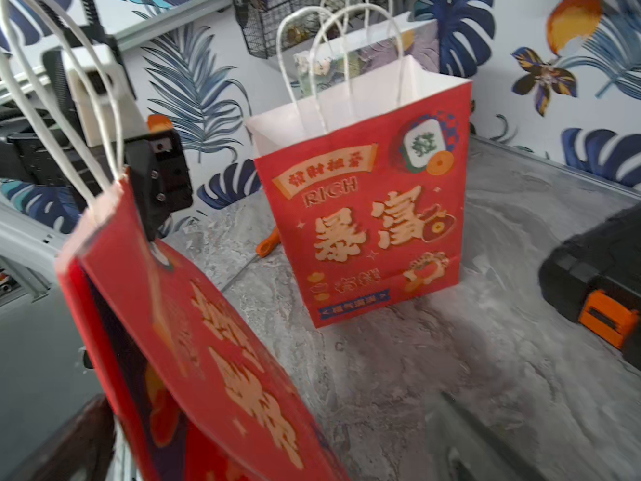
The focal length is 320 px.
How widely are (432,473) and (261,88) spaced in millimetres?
729

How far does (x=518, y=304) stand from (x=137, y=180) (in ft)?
1.512

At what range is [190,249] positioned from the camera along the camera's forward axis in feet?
2.272

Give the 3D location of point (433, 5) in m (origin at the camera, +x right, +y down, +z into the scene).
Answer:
(0.236, -0.475, 0.727)

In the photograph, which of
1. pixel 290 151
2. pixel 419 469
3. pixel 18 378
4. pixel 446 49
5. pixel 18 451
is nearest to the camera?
pixel 290 151

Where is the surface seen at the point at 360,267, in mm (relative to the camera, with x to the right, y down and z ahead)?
(46, 31, 424)

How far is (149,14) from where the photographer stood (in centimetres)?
56.7

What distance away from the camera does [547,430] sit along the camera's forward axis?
0.351 metres

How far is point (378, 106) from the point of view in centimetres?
40.4

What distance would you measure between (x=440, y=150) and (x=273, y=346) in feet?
1.058

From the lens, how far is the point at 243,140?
2.603ft

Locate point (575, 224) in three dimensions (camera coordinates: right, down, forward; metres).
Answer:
(0.360, -0.023, 0.529)

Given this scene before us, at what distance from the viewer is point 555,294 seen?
414 mm

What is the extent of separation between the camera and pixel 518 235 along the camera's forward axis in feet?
1.757

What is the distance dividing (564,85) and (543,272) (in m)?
0.355

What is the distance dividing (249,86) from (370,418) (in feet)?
2.200

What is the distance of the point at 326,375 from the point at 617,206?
1.572 ft

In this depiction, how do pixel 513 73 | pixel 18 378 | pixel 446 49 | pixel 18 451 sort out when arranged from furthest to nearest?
pixel 446 49 > pixel 513 73 > pixel 18 378 > pixel 18 451

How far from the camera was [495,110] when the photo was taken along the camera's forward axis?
73.0 centimetres

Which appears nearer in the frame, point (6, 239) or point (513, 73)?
point (6, 239)

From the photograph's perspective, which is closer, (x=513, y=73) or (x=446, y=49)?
(x=513, y=73)

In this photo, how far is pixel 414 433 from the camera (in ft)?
1.198

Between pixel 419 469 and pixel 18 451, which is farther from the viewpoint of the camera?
pixel 18 451
